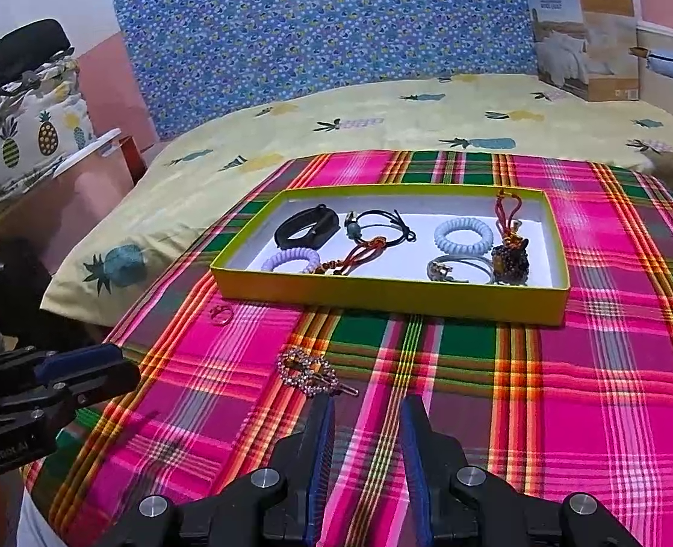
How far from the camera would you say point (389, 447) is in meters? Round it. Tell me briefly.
0.18 m.
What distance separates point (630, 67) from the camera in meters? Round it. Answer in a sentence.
Point (630, 67) sits about 0.94 m away.
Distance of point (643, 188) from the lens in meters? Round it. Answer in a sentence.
Its depth is about 0.34 m.
